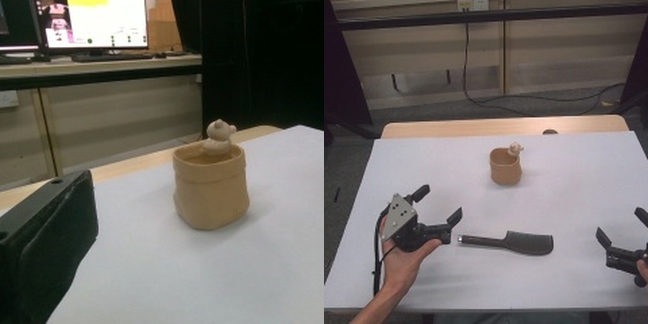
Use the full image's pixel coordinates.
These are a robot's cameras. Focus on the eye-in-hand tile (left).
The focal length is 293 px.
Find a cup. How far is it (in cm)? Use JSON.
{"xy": [211, 185], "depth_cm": 28.6}
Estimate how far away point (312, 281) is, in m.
0.25
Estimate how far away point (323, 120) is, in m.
1.05
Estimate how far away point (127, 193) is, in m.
0.38
